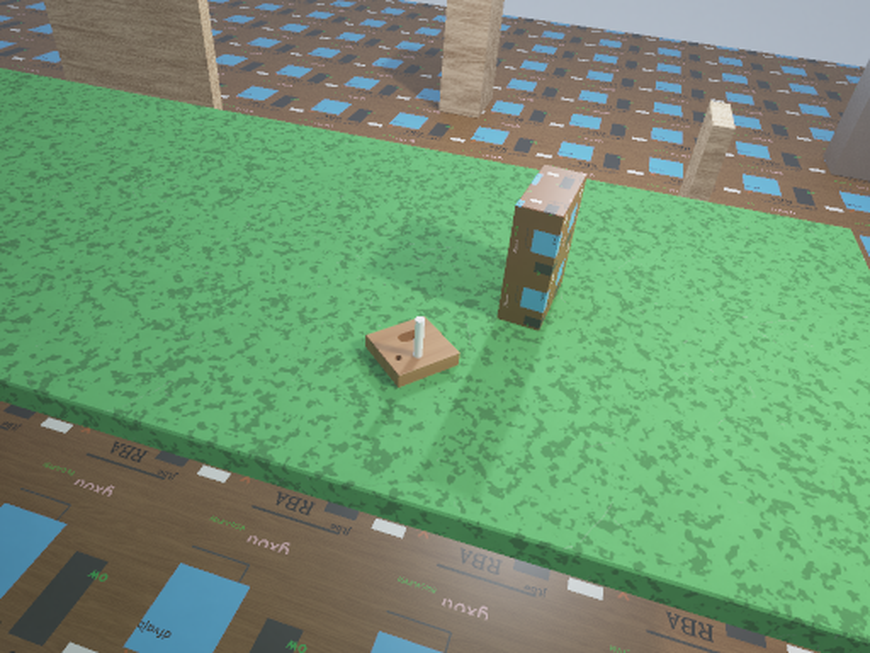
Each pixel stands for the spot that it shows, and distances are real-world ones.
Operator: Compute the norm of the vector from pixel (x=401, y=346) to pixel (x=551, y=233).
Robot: 17 centimetres
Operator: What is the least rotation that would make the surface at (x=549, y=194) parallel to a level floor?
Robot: 0°
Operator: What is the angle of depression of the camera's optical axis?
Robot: 39°
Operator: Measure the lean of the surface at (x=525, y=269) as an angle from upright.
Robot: 0°
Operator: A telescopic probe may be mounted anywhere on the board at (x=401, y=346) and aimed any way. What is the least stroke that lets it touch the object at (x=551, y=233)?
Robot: 7 centimetres
